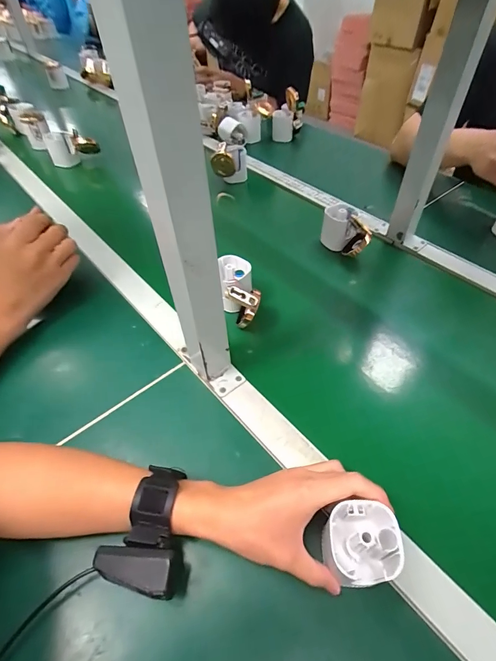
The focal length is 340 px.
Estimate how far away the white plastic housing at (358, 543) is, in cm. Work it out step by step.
Edge pixels: (361, 499), (361, 588)
Real size: about 7.5 cm
Size in pixels = 588 - 499 = 89 px
Distance = focal length * real size / size in pixels = 340 * 7.5 / 89 = 28.7 cm
